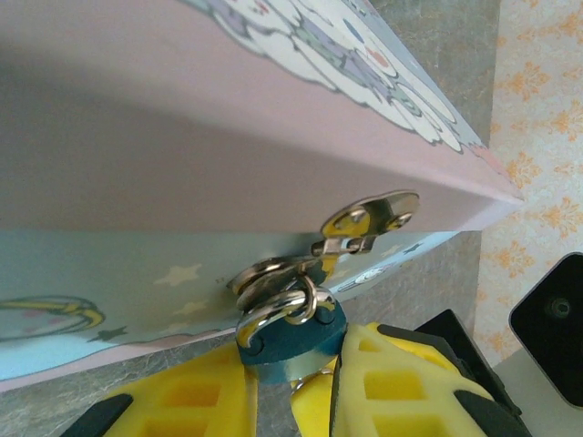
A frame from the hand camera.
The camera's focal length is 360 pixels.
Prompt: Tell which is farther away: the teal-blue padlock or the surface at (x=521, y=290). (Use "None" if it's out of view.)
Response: the surface at (x=521, y=290)

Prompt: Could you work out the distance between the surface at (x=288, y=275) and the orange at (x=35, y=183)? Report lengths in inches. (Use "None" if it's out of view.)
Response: None

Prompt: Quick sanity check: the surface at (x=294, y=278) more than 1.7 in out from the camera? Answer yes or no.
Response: yes

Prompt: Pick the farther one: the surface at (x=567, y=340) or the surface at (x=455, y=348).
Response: the surface at (x=455, y=348)

